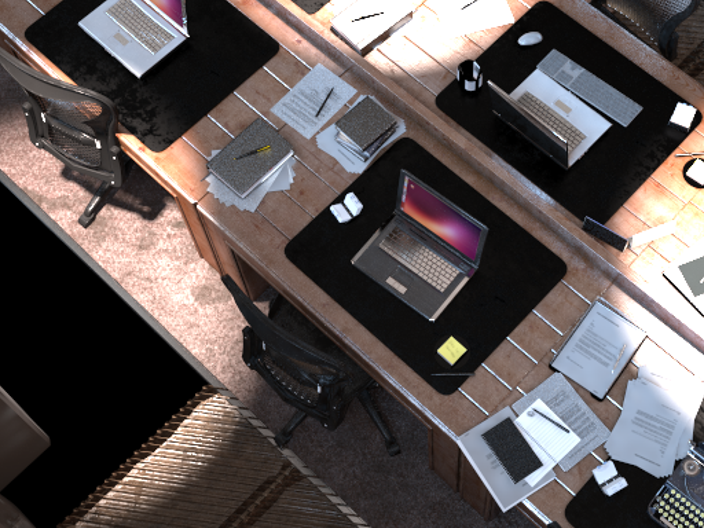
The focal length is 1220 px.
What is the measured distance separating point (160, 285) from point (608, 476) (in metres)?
2.19

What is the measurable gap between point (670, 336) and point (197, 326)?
2.03m

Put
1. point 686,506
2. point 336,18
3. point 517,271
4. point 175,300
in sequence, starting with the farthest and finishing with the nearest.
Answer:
point 175,300, point 336,18, point 517,271, point 686,506

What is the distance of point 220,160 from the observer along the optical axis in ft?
15.4

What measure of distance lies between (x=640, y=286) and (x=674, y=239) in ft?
0.95

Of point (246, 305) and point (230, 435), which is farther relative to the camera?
point (230, 435)

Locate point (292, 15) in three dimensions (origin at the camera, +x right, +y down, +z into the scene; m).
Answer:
(-0.24, -1.01, 4.93)

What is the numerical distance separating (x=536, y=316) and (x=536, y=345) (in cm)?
11

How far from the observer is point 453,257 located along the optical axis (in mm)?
4496

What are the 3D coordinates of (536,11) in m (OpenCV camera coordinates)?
(0.76, -1.04, 4.94)

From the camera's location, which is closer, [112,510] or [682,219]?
[682,219]

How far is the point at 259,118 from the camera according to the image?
476cm

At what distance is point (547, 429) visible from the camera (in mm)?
4231

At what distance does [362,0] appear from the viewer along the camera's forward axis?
496 cm

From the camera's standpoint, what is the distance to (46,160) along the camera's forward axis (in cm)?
565

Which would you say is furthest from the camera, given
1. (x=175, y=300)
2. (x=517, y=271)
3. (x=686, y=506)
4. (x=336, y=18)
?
(x=175, y=300)

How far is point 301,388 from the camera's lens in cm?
462

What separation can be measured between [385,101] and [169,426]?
1.61m

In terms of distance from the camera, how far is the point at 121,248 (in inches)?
214

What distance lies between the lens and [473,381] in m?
4.33

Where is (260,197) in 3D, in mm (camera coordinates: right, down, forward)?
(-347, -256, 4675)

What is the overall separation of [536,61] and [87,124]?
1.80 m

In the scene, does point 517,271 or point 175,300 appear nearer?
point 517,271
